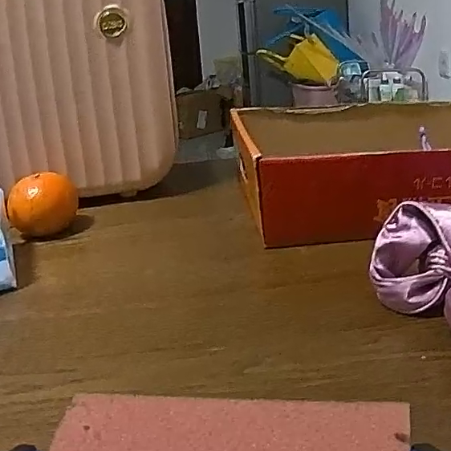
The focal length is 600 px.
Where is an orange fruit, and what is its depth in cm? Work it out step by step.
Location: (39, 204)
Opposite edges: (42, 172), (42, 237)
Apparent span = 237 - 172 = 65 px
Actual span ≈ 5.8 cm
Distance from the camera = focal length · actual span / apparent span = 600 · 5.8 / 65 = 53.5 cm
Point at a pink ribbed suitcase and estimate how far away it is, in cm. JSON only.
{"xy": [18, 70], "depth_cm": 51.2}
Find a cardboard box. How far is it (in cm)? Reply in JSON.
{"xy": [325, 175], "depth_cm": 42.7}
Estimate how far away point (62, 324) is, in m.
0.38
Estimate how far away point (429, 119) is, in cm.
63.6
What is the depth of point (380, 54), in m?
2.47
